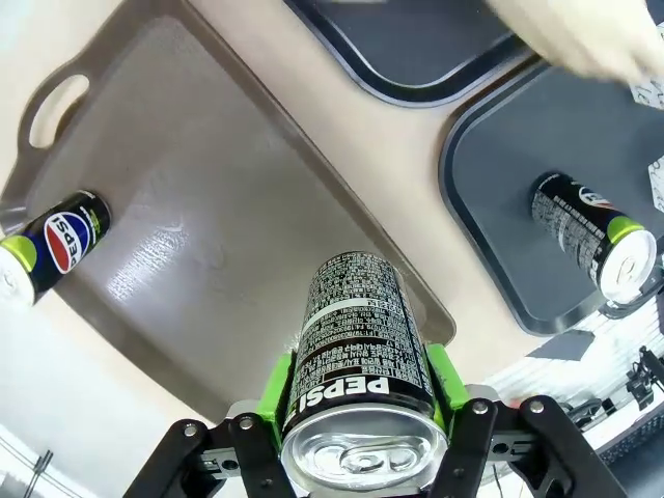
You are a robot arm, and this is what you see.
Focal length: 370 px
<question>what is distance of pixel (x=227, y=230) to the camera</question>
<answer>Roughly 0.299 m.</answer>
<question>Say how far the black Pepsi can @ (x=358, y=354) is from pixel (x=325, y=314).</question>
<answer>Roughly 0.030 m.</answer>
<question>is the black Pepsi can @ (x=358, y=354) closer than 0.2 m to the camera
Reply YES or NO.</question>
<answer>YES.</answer>
